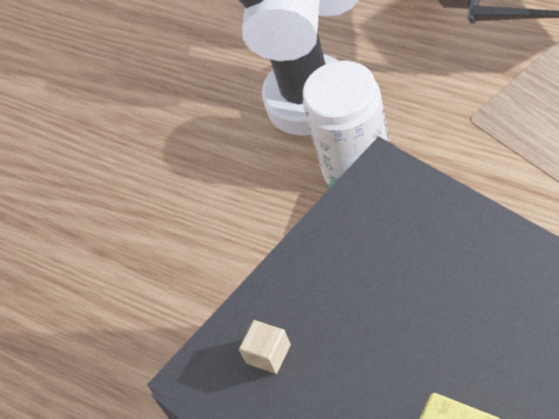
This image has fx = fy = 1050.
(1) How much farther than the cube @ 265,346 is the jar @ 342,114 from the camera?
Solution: ~13.9 inches
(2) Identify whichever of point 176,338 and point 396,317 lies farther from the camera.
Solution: point 176,338
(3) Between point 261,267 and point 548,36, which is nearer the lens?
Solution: point 261,267
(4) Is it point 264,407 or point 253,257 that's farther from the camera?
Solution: point 253,257
